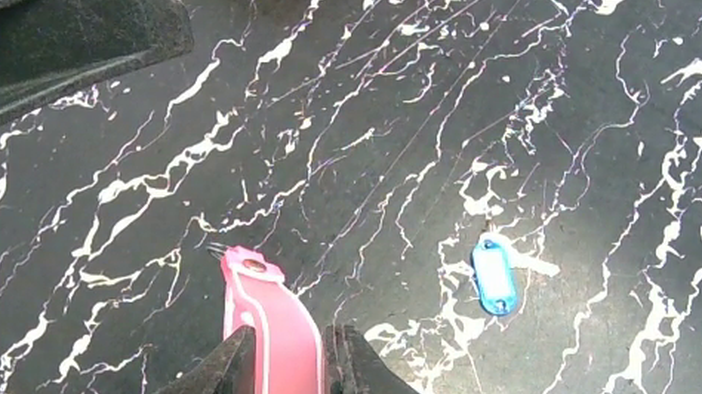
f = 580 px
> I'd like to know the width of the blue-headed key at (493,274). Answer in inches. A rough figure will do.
1
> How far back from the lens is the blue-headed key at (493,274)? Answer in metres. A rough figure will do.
0.36
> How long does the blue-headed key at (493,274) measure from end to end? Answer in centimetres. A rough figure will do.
6
